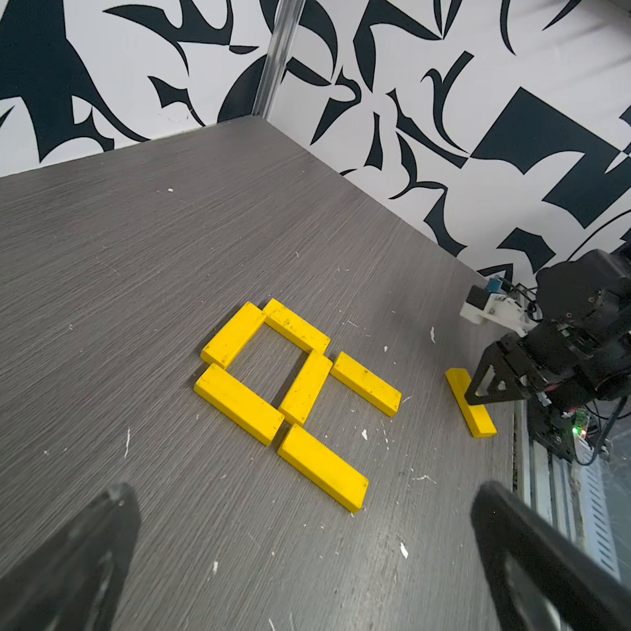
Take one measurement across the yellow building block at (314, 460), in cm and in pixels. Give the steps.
Real span ≈ 9.0 cm
Edge pixels: (285, 438), (363, 498)
Span in pixels = √((363 − 285)² + (498 − 438)²) = 98 px
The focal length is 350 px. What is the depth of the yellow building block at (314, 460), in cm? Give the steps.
Depth = focal length × real span / span in pixels = 350 × 9.0 / 98 = 32.1 cm
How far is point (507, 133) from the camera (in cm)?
68.7
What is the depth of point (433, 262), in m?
0.718
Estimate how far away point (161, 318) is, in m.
0.385
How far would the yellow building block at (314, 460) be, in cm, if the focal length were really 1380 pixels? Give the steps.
Depth = focal length × real span / span in pixels = 1380 × 9.0 / 98 = 126.7 cm
